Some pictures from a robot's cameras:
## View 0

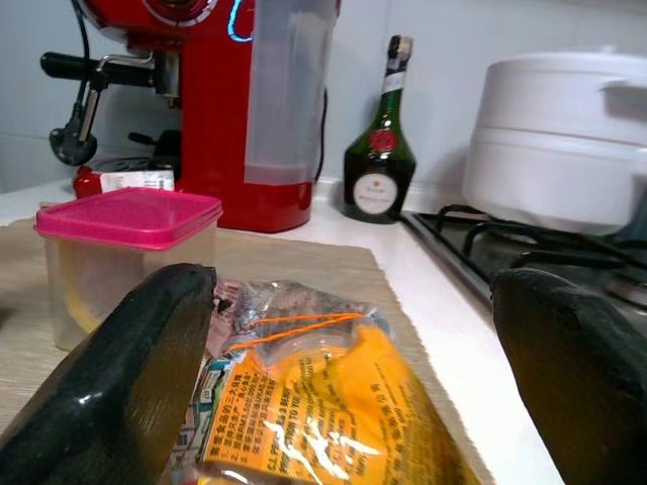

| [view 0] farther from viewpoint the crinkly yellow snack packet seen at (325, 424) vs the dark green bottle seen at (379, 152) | the dark green bottle |
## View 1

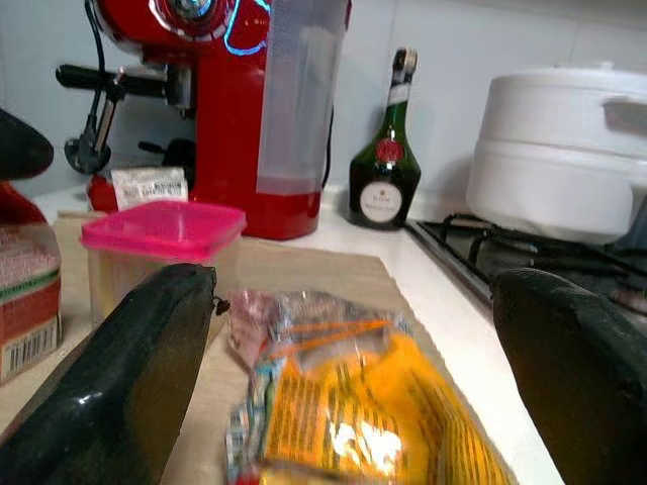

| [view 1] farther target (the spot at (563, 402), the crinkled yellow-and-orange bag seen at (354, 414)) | the crinkled yellow-and-orange bag seen at (354, 414) |
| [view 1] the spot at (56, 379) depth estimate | 0.058 meters |
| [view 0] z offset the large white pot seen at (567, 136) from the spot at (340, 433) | 0.277 meters |
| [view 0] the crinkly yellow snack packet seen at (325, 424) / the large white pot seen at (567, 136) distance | 0.392 meters |
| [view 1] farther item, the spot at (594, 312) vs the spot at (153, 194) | the spot at (153, 194) |
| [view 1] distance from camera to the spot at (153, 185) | 0.413 meters |
